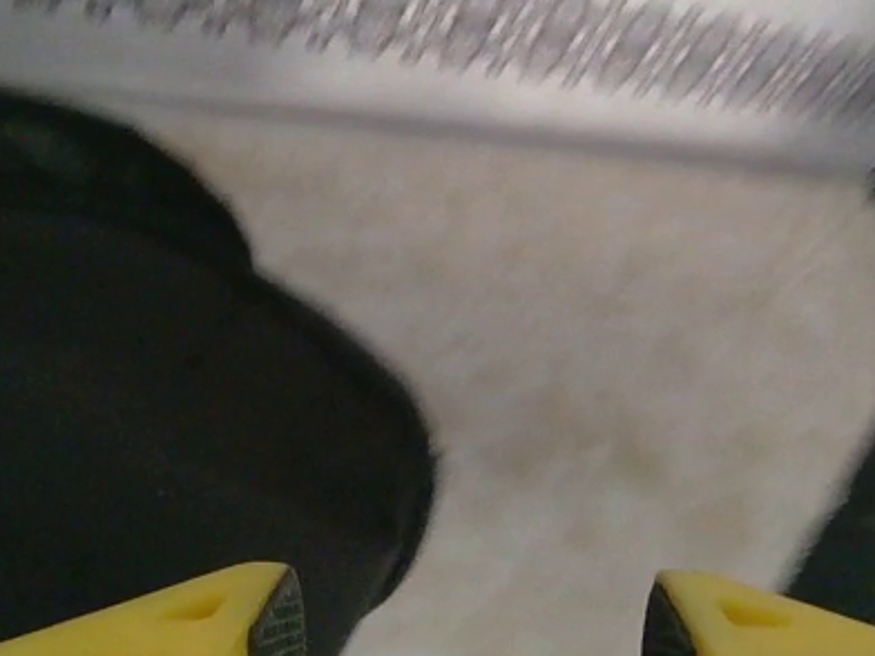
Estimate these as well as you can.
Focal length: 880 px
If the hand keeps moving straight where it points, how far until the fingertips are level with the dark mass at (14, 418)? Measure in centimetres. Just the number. 12.7
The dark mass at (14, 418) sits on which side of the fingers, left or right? left
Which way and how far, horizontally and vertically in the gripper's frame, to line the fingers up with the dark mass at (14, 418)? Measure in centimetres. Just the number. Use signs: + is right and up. -12.4, -6.3
